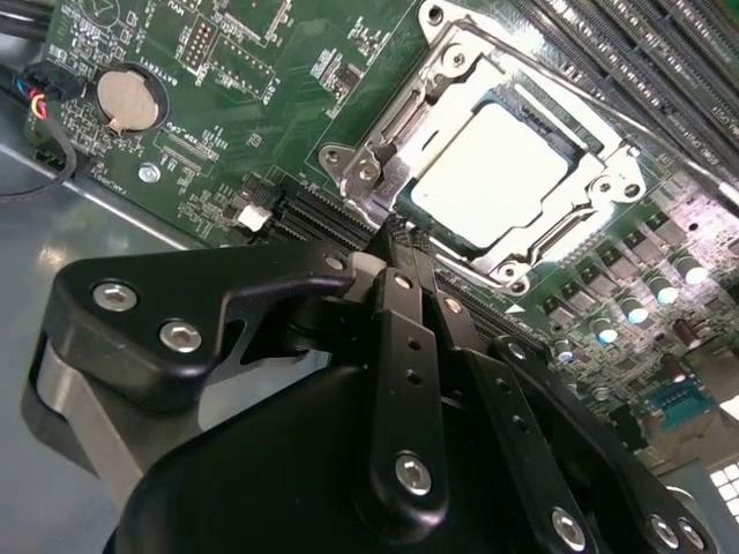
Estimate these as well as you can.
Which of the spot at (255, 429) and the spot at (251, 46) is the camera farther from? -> Given the spot at (255, 429) and the spot at (251, 46), the farther one from the lens is the spot at (251, 46).
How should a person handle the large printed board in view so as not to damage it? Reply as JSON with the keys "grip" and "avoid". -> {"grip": "Hold it by its edges, after grounding yourself to discharge static", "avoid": "Touching the contacts or bending the board"}
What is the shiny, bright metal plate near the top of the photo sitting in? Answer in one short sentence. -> It is sitting in a metal socket frame.
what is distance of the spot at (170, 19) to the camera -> Looking through the camera, the spot at (170, 19) is about 140 mm away.
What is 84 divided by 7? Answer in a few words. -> It is 12.
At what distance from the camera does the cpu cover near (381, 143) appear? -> The cpu cover near (381, 143) is at a depth of 155 mm.
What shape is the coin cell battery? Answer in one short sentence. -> The battery is round and flat, like a disc.
